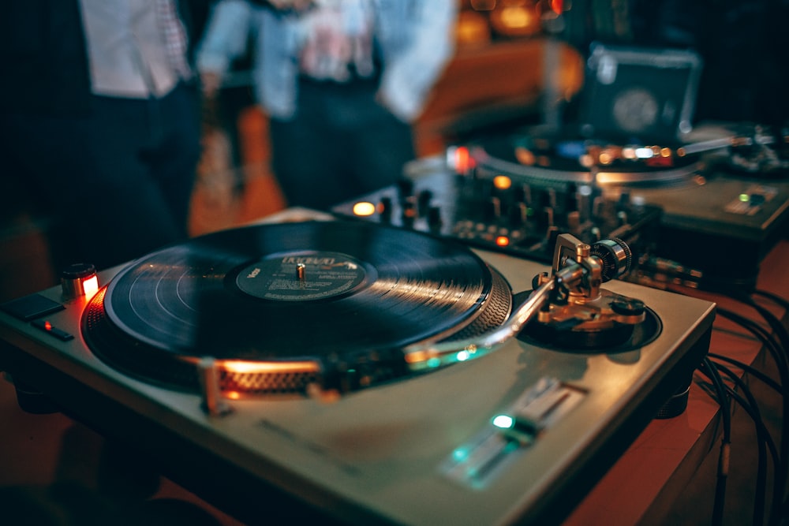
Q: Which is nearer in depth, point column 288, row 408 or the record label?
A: Point column 288, row 408
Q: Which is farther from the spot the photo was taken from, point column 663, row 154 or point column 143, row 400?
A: Point column 663, row 154
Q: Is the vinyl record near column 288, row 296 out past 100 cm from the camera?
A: Nope
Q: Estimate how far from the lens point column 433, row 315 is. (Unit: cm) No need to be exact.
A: 75 cm
